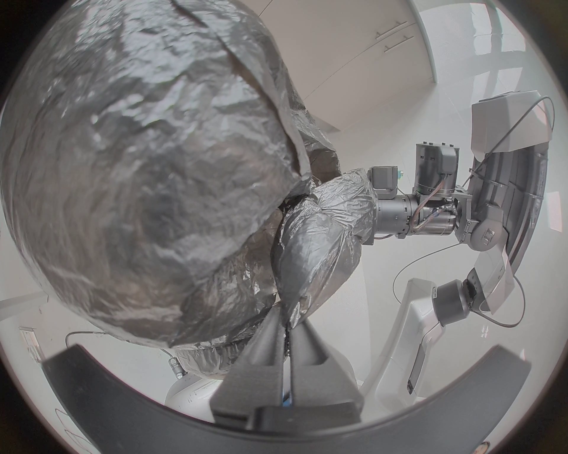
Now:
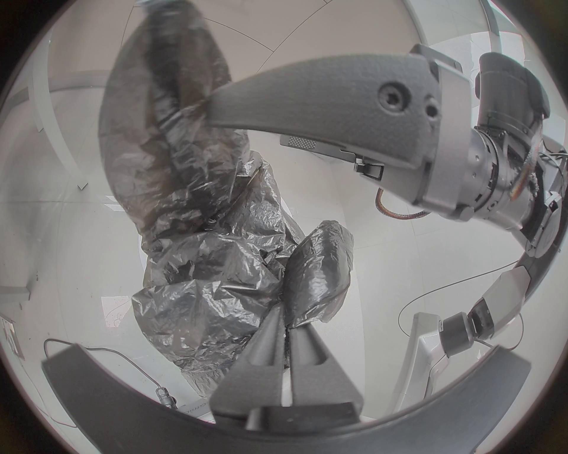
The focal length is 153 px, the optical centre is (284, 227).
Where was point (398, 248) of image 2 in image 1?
hidden
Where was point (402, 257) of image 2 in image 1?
hidden
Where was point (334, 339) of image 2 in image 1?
[337, 306]
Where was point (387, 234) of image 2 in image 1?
hidden
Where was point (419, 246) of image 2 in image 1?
hidden
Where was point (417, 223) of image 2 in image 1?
hidden
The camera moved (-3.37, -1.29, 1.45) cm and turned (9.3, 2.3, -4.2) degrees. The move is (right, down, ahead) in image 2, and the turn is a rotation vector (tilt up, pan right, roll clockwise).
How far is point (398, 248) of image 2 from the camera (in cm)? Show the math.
In image 1: hidden, so can't triangulate
Depth by eye: about 71.8 cm
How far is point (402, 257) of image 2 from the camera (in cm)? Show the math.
In image 1: hidden, so can't triangulate
Depth by eye: about 69.5 cm
